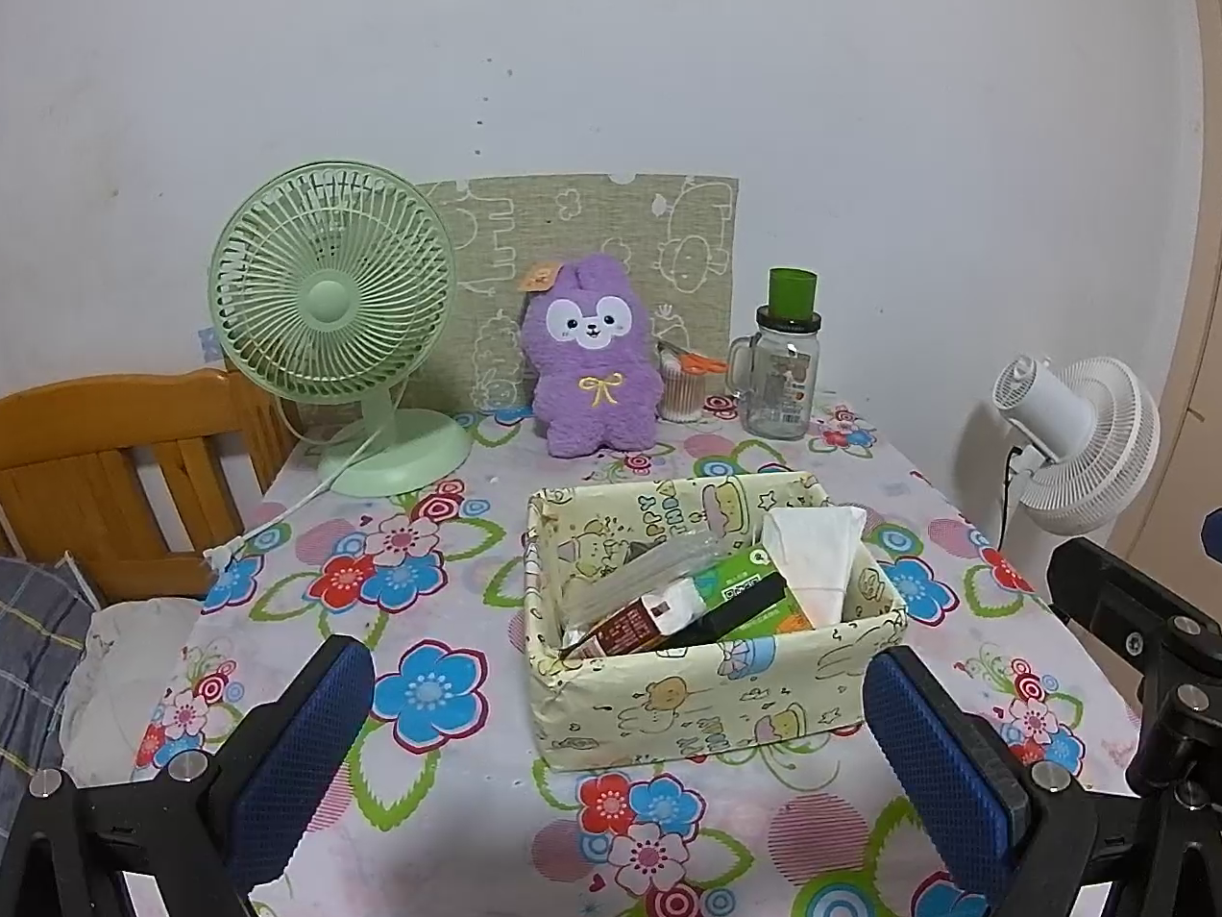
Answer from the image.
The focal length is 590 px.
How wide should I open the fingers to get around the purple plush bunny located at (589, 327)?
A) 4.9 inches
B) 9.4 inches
A)
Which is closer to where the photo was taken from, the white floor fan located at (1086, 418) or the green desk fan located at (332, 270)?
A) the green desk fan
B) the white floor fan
A)
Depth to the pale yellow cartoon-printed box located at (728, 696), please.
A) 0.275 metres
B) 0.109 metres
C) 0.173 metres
A)
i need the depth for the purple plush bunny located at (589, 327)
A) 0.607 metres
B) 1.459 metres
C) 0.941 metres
A)
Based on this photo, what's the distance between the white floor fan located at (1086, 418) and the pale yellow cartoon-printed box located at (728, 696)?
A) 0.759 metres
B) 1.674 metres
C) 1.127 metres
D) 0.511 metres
A)
